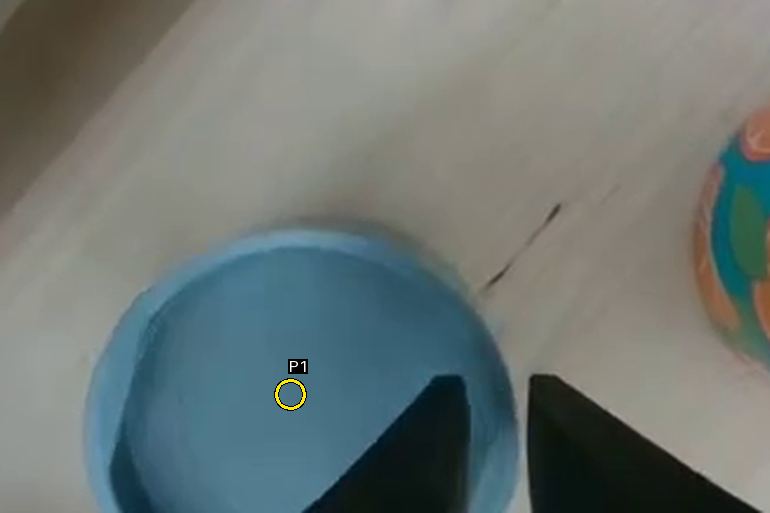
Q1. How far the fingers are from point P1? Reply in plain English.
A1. The gap from the gripper tips to point P1 is around 1.5 inches.

